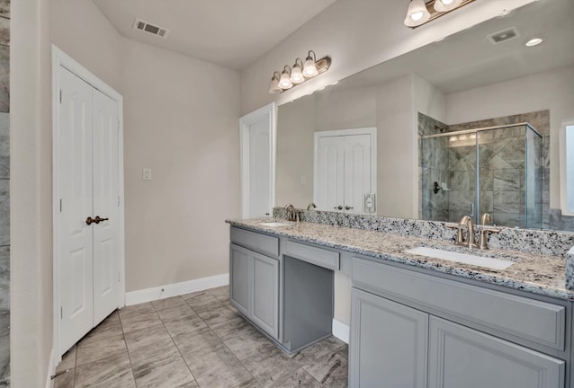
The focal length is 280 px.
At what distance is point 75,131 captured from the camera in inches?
82.7

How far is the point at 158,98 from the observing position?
297cm

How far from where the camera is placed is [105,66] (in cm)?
250

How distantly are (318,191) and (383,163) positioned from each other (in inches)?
25.9

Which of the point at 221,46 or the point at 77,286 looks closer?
the point at 77,286

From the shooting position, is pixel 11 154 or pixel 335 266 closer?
pixel 11 154

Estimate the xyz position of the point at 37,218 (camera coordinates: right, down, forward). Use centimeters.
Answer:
(-103, 10, 115)

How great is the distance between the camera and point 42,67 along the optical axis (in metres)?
1.43

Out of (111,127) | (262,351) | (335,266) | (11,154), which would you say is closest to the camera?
(11,154)

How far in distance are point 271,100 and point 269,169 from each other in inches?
28.9

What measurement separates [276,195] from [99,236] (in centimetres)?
163

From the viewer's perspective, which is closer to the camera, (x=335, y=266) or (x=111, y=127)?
(x=335, y=266)

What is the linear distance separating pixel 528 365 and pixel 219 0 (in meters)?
2.79

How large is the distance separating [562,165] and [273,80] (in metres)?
2.25

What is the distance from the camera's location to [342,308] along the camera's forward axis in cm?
215

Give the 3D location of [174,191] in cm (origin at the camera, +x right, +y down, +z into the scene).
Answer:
(-124, -2, 307)

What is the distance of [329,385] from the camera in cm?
165

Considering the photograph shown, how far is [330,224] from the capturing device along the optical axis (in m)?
2.25

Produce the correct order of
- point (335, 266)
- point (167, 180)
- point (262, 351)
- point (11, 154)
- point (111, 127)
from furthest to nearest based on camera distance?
point (167, 180), point (111, 127), point (262, 351), point (335, 266), point (11, 154)

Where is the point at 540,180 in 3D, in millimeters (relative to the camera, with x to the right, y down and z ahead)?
(1131, -62, 1247)

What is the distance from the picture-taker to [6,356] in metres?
1.03

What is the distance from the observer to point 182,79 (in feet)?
10.2

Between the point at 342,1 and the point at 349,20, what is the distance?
0.61 feet
